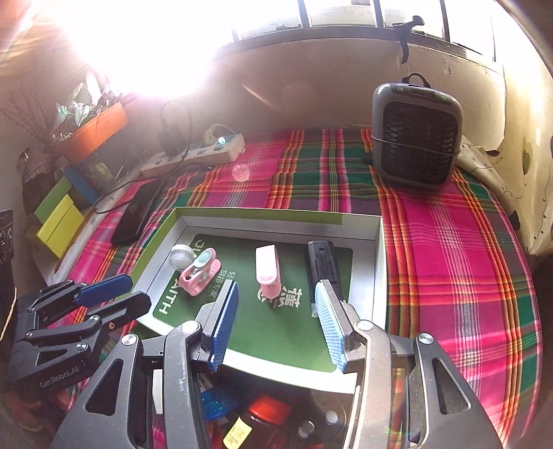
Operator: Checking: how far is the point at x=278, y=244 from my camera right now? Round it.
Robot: Roughly 22 cm from the viewpoint.
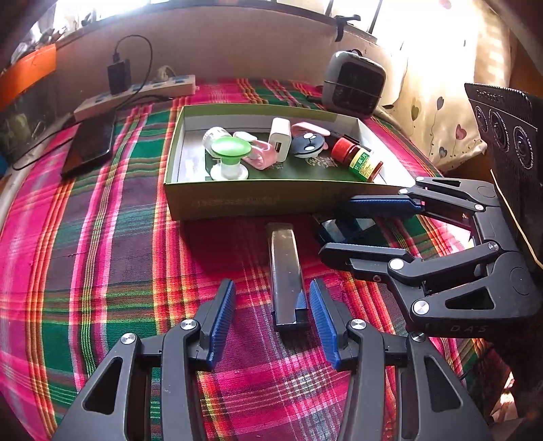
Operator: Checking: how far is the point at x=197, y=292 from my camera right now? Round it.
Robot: Roughly 12 cm from the viewpoint.
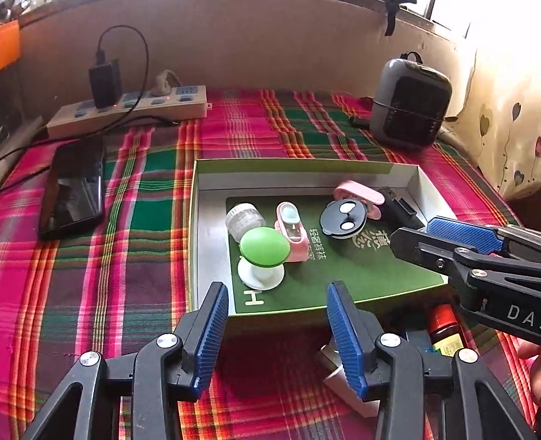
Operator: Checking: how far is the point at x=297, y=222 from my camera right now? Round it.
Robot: Roughly 21 cm from the viewpoint.
